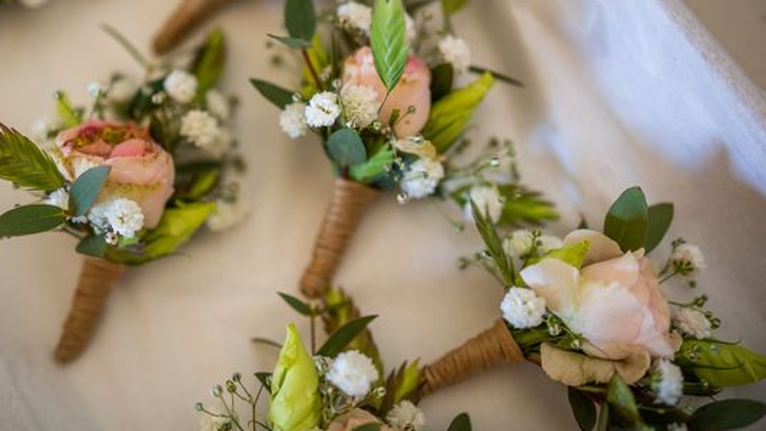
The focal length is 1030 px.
[request] What's the distance to the green bud at pixel (294, 391) from the camera position?
Options: 9.0 centimeters | 17.1 centimeters | 62.5 centimeters | 32.7 centimeters
[reply] 32.7 centimeters
[request] the pink rose at pixel (607, 298) how wide
Options: 1.6 centimeters | 5.0 centimeters | 2.8 centimeters
[reply] 5.0 centimeters
[request] For my depth test, please say which of the green leaf at pixel (9, 156) and the jute twine wrapping at pixel (335, 234) is the farther object.
Options: the green leaf | the jute twine wrapping
[reply] the jute twine wrapping
[request] How long is the jute twine wrapping at pixel (335, 234) in actual size?
Options: 7.8 centimeters | 4.7 centimeters | 12.9 centimeters | 2.8 centimeters
[reply] 4.7 centimeters
